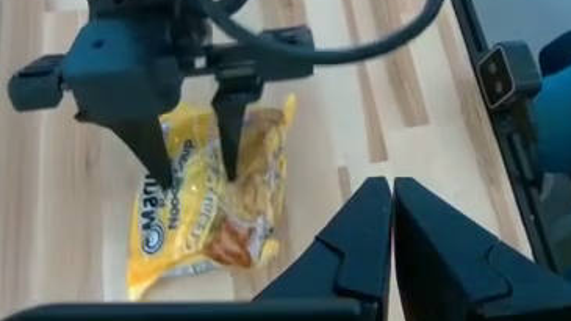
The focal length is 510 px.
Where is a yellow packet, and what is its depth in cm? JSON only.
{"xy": [204, 223], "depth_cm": 37.0}
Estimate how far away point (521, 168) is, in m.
0.427
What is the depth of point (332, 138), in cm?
41.8
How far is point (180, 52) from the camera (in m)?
0.300
